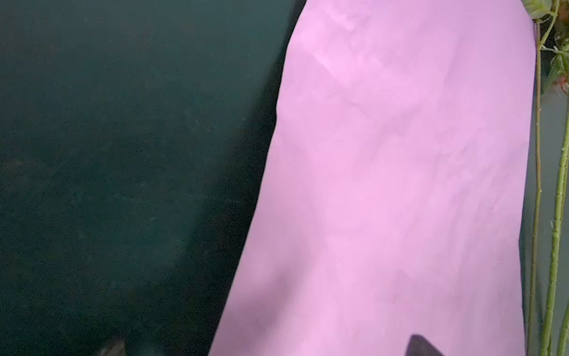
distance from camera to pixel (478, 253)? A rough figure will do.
approximately 22 cm
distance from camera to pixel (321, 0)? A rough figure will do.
approximately 15 cm
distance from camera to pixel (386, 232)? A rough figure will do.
approximately 17 cm
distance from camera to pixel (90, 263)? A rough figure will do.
approximately 9 cm
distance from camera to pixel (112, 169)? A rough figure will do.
approximately 10 cm
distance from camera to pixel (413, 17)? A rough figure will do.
approximately 20 cm
